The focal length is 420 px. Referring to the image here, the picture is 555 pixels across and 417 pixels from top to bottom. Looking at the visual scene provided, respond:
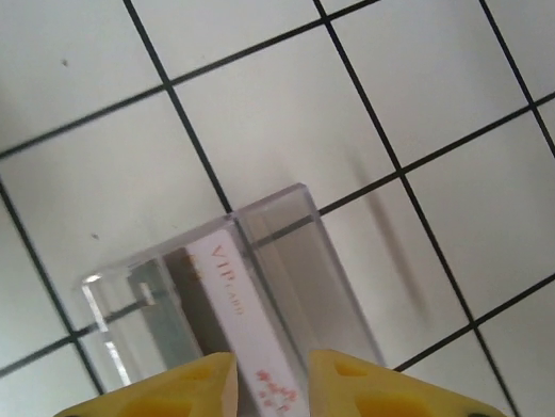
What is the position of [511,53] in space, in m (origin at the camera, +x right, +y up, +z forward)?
(0.148, 0.098, 0.271)

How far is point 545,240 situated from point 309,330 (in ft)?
0.524

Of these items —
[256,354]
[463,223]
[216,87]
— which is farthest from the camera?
[463,223]

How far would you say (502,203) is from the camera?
0.855 feet

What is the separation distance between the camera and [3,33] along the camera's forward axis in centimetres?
21.6

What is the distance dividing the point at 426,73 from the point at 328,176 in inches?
3.55

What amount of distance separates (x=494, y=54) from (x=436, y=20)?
4.4 centimetres

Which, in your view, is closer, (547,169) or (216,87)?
(216,87)

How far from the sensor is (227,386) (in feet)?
0.258

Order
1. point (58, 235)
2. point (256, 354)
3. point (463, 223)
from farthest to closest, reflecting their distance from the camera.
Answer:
point (463, 223) > point (58, 235) > point (256, 354)

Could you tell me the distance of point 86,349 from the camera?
0.690 ft

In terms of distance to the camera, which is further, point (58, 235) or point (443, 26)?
point (443, 26)

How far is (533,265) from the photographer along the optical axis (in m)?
0.261

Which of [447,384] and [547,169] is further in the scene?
[547,169]

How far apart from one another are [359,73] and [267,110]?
60mm

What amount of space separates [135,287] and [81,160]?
0.073 metres

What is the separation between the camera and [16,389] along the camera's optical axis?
203mm

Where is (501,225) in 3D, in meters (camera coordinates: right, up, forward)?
(0.136, -0.010, 0.259)

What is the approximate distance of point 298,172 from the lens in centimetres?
23.9

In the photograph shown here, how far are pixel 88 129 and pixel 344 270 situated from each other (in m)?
0.159

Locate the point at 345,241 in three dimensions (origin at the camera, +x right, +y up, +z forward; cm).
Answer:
(3.9, -1.9, 24.0)

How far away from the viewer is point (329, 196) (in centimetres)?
24.1

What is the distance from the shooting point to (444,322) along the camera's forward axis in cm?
24.7
